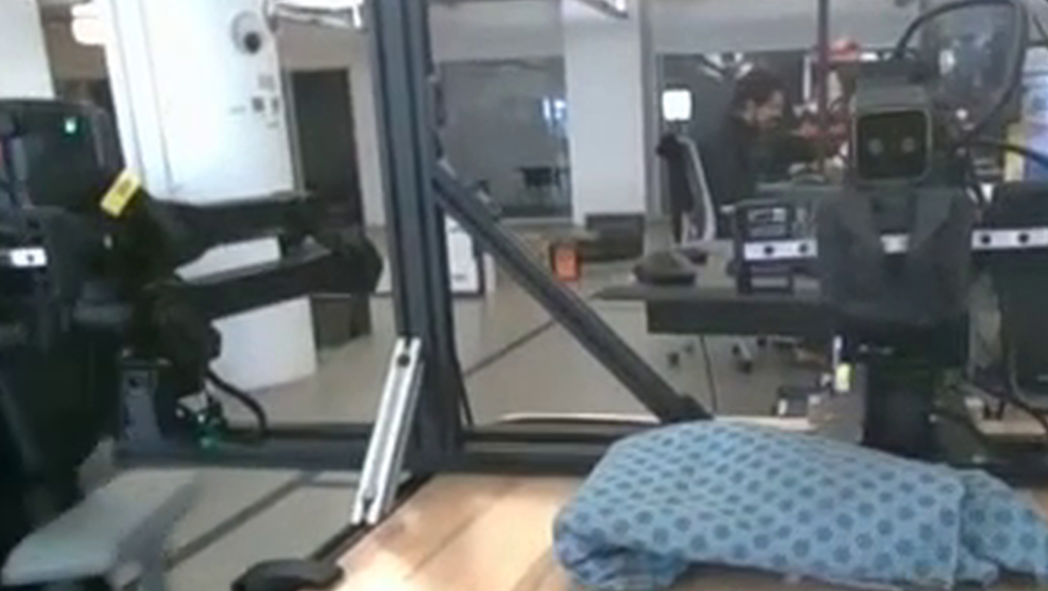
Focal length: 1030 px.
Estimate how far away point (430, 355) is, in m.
0.79
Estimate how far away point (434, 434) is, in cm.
80.2
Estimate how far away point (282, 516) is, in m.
0.72
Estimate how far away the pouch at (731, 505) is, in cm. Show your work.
Physical span ~ 27.1 cm
Edge pixels: (566, 505), (1033, 505)
Span in the image = 1033 - 566 = 467 px
Depth = focal length * physical span / span in the image = 1030 * 27.1 / 467 = 59.8 cm
